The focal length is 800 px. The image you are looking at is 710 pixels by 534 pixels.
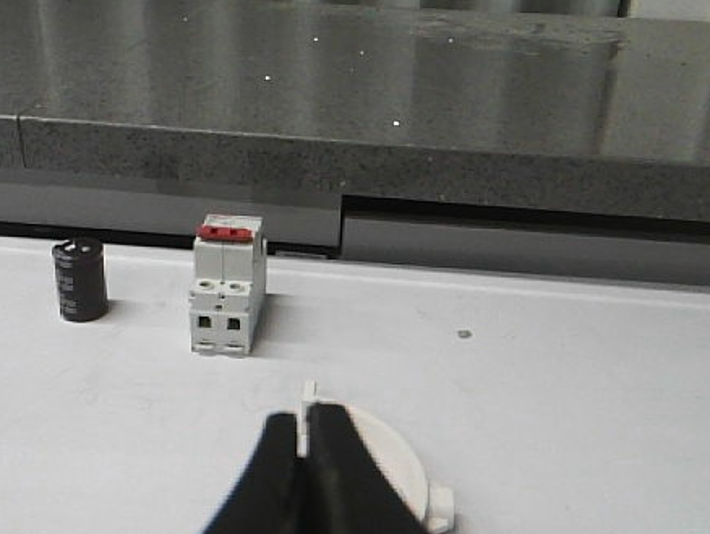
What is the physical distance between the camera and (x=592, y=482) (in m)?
0.404

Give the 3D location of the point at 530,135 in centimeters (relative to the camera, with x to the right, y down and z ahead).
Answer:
(12.7, -9.5, 58.9)

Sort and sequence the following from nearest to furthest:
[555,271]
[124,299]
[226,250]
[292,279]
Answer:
[226,250], [124,299], [292,279], [555,271]

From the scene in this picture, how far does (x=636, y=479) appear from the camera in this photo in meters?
0.409

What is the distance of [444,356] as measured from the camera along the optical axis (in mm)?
496

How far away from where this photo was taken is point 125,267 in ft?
1.873

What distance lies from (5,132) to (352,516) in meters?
0.552

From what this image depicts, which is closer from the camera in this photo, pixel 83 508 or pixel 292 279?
pixel 83 508

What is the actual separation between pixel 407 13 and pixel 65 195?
0.615 m

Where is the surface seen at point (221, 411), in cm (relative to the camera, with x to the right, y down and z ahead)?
(-7.3, 7.9, 43.2)

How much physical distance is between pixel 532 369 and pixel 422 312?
0.280ft

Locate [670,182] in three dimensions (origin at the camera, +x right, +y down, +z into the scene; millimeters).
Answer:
(211, -57, 554)

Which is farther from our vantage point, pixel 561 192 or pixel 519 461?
pixel 561 192

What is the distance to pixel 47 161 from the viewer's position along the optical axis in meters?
0.569

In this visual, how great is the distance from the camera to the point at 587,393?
1.550 feet

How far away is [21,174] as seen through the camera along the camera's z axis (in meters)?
0.588

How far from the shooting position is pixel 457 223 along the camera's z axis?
601mm

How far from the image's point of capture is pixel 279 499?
0.286ft

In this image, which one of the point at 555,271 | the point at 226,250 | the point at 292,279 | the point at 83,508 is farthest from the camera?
the point at 555,271

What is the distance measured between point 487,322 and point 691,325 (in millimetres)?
135

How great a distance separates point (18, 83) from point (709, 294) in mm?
554

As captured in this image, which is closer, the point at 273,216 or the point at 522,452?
the point at 522,452

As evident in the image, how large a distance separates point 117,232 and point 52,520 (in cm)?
29.7
